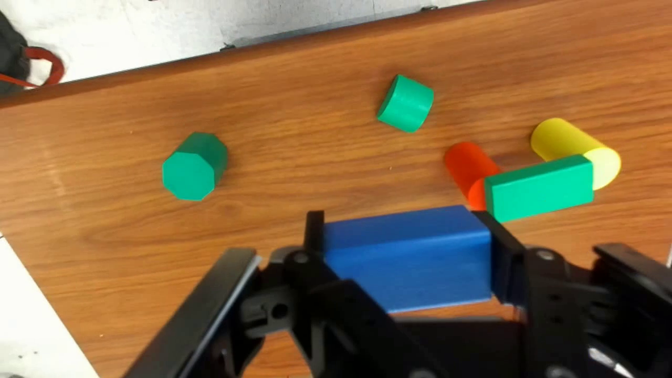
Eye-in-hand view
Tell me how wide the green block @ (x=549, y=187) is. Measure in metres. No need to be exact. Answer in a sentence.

In reality, the green block @ (x=549, y=187) is 0.03 m wide.

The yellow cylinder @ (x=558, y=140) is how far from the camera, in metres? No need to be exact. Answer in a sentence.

From the viewpoint of this photo, the yellow cylinder @ (x=558, y=140) is 0.28 m away.

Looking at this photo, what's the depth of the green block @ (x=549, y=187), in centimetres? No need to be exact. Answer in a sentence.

The distance from the camera to the green block @ (x=549, y=187) is 25 cm.

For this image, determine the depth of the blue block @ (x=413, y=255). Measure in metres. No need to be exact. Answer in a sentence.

The estimated depth of the blue block @ (x=413, y=255) from the camera is 0.14 m.

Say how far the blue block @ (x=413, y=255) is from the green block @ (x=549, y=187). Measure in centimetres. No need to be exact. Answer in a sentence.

The blue block @ (x=413, y=255) and the green block @ (x=549, y=187) sit about 16 cm from each other.

